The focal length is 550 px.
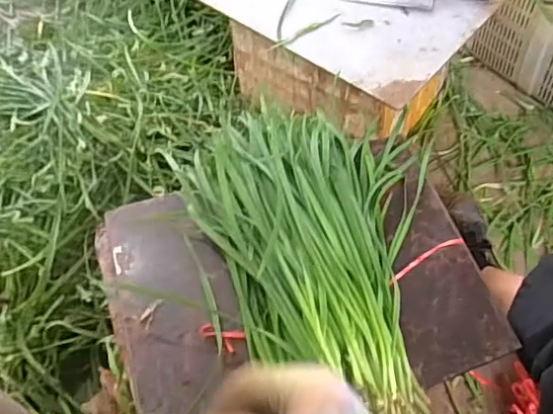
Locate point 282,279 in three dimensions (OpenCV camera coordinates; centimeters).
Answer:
(1.1, 8.3, 65.0)

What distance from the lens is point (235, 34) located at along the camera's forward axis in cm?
106.3

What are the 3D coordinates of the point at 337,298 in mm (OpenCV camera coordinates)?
(71, 103, 619)

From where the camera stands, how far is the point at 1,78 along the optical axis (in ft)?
4.122

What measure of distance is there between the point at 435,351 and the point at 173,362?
1.026ft

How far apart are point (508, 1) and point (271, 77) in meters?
0.508

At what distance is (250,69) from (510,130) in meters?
0.569

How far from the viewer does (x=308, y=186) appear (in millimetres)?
712

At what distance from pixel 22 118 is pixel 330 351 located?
2.660 feet

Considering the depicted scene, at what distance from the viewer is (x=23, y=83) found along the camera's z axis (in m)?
1.205

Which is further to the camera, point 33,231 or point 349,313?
point 33,231

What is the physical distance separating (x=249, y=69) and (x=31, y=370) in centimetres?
62.6

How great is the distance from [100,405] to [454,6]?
0.824 metres

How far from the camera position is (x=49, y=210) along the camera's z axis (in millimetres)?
1004

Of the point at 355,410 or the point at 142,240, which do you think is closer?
the point at 355,410

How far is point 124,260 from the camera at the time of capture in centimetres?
76.3

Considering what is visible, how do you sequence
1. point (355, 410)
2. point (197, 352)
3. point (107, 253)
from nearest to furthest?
point (355, 410) → point (197, 352) → point (107, 253)

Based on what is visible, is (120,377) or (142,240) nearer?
(120,377)

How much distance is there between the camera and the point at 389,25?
92.8cm

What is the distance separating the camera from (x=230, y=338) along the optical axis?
2.246 feet

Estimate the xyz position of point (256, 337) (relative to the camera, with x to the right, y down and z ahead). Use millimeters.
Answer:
(-19, 153, 668)

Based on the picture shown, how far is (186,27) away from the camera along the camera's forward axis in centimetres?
133.1

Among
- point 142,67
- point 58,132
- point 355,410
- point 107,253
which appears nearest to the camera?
point 355,410
